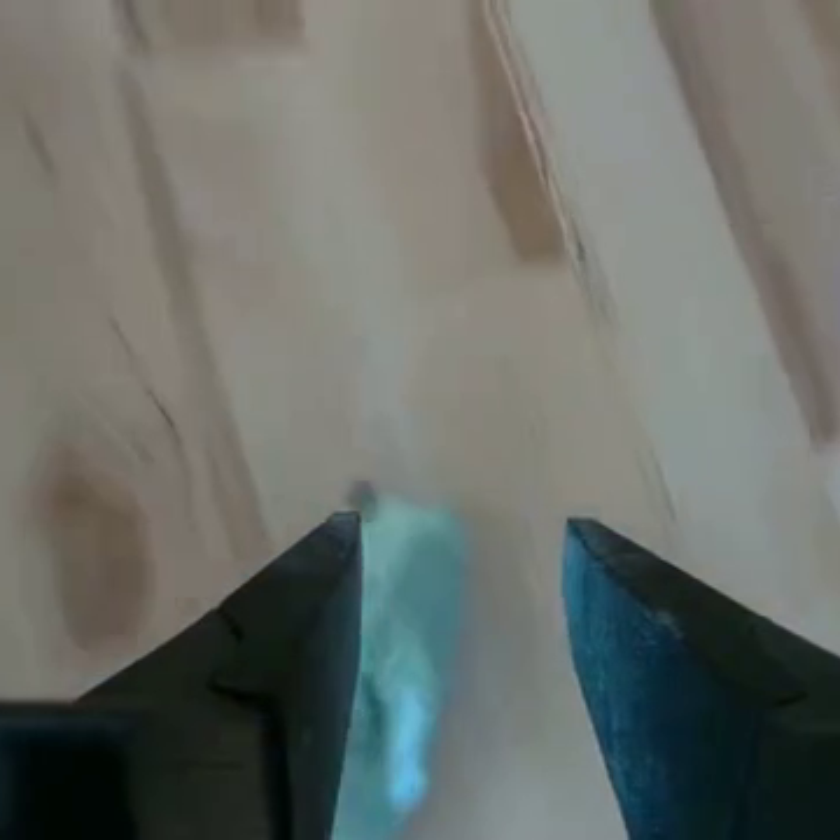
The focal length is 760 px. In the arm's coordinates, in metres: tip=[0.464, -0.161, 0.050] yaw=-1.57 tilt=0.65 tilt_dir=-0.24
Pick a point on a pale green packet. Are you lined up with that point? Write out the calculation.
Pale green packet: at (404, 642)
Spot straight below the gripper: (428, 579)
Error right in the image: about -0.005 m
Error up in the image: about -0.011 m
Image right, in the arm's axes = (cos(yaw), sin(yaw)) = (cos(-1.57), sin(-1.57)) = (0.001, -1.000)
Image up, in the arm's axes = (-sin(yaw), cos(yaw)) = (1.000, 0.001)
Move = error right * image right + error up * image up = -0.005 * (0.001, -1.000) + (-0.011) * (1.000, 0.001) = (-0.011, 0.005) m
Goal = tip + move = (0.464, -0.161) + (-0.011, 0.005) = (0.453, -0.156) m
Length of the move = sqrt((-0.011)^2 + 0.005^2) = 0.012 m
Lined up (within 0.02 m)? 0.012 < 0.02, so yes
